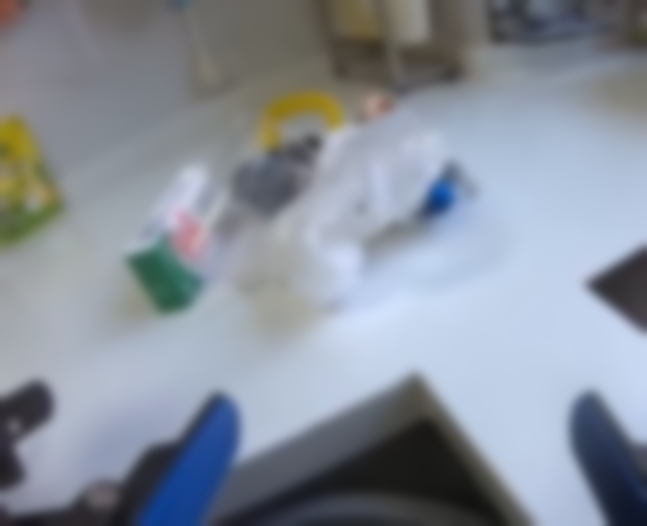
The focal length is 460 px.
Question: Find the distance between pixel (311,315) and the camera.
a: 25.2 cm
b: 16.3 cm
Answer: a

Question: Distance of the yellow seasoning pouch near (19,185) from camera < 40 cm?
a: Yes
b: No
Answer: b

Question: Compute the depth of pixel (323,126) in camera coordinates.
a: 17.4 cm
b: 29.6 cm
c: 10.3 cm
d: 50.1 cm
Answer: d

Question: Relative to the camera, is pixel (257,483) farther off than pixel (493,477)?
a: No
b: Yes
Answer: b

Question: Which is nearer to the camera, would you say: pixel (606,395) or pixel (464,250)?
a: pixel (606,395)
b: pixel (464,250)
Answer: a

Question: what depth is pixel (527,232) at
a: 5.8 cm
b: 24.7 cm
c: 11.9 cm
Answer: b

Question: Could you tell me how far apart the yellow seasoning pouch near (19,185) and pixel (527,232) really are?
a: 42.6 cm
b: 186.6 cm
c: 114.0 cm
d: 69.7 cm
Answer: d

